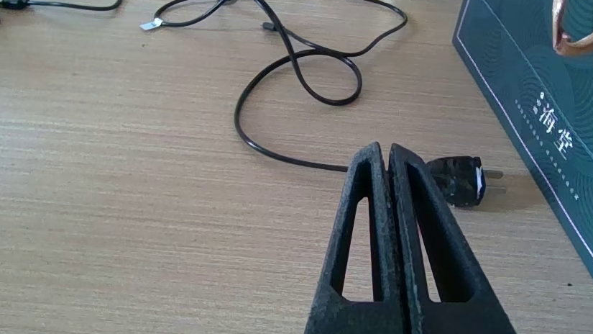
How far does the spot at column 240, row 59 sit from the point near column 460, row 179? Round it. approx 20 centimeters
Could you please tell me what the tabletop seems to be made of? It seems to be made of wood or a wood-look laminate.
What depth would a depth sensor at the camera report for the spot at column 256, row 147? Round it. I'd estimate 30 centimeters.
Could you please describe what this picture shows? A dark gripper with two closed, tapered fingers is above a light wood-grain surface, with a black power cord and plug on it and a dark teal box with white writing at the right.
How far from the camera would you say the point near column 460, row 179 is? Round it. I'd say 26 centimeters.
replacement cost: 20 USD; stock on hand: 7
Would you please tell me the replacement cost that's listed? It is 20 USD.
